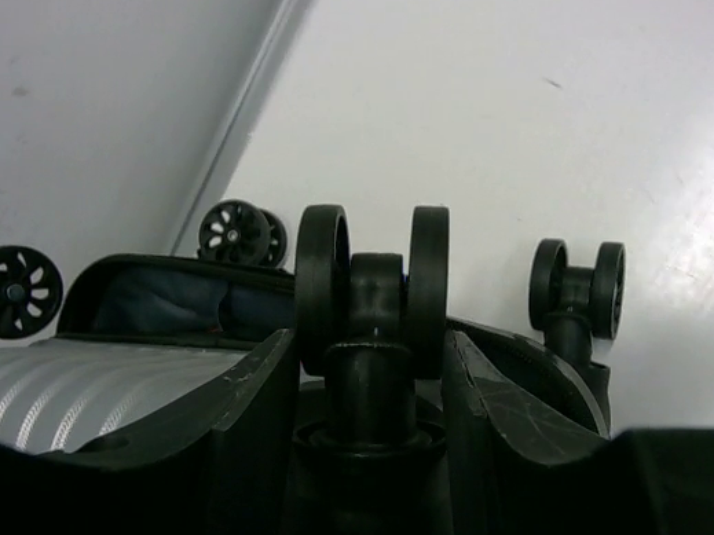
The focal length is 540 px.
The point at (296, 212) has a depth from the camera of 0.417m.
Looking through the camera, the point at (578, 348) is about 0.256m away.
The estimated depth of the point at (17, 92) from the camera is 0.390m.
As the crow flies, the point at (341, 389) to the point at (578, 348) is 0.161m.
The estimated depth of the point at (385, 306) from the camera is 0.145m.
Going straight from the point at (296, 212) to the point at (599, 125) covers 0.221m.
Measured from the camera, the point at (599, 125) is 0.314m away.
